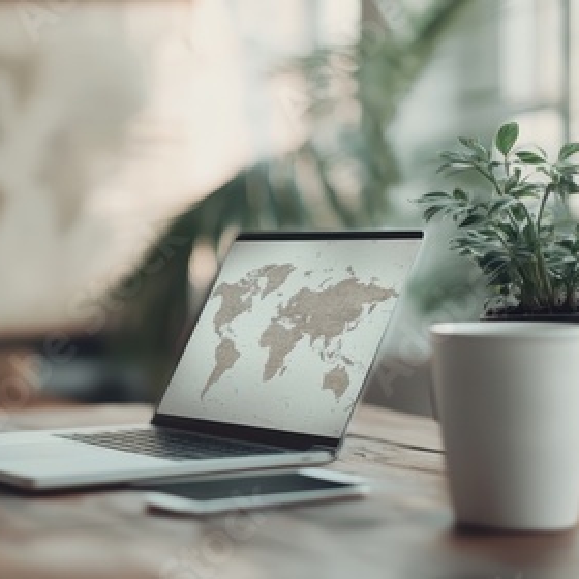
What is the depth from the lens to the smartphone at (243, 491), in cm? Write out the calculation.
Edge pixels: (146, 504), (364, 479)
Real span across the line of sight ≈ 17.2 cm
Apparent span = √((364 − 146)² + (504 − 479)²) = 219 px
Focal length ≈ 1330 px
Distance from the camera = focal length × real span / apparent span = 1330 × 17.2 / 219 = 104.5 cm
